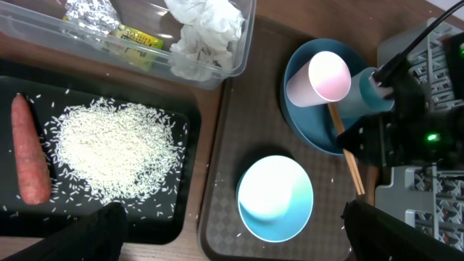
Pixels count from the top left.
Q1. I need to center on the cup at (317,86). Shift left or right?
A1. right

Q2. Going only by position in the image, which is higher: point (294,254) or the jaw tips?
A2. the jaw tips

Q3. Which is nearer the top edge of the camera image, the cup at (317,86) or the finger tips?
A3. the cup at (317,86)

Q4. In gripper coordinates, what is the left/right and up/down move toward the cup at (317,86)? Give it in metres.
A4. 0.13 m right, 0.03 m down

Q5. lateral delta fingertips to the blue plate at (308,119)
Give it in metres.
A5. 0.13 m right

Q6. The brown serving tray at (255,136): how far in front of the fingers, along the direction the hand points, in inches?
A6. about 11 in

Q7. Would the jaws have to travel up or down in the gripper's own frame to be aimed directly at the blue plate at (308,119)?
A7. down

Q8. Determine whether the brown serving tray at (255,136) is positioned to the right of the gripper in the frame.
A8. yes

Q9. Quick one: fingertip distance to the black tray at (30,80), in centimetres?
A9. about 34 cm

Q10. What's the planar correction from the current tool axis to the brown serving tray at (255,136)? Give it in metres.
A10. 0.04 m right, 0.11 m down

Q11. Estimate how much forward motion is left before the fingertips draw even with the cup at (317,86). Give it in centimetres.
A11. about 29 cm

